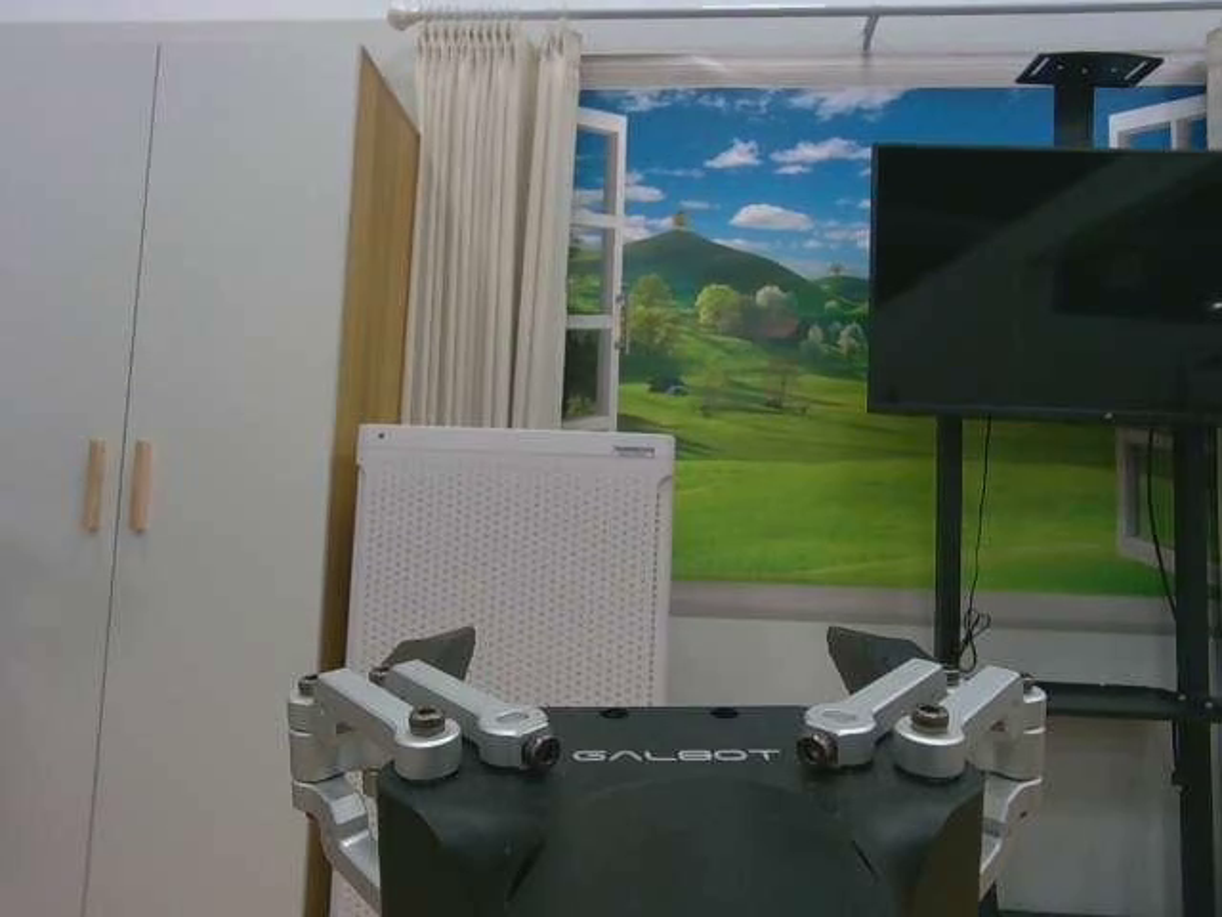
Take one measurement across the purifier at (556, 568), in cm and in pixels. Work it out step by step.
Actual size ≈ 54.2 cm
Edge pixels: (353, 561), (668, 572)
Size in pixels = sqrt((668 - 353)^2 + (572 - 561)^2) = 315 px
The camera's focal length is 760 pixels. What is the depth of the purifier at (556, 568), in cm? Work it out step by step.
Depth = focal length * actual size / size in pixels = 760 * 54.2 / 315 = 130.8 cm
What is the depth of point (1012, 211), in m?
1.516
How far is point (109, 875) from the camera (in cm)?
131.9
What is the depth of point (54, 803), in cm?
133.4
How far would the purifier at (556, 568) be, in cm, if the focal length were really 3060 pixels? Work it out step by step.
Depth = focal length * actual size / size in pixels = 3060 * 54.2 / 315 = 526.5 cm
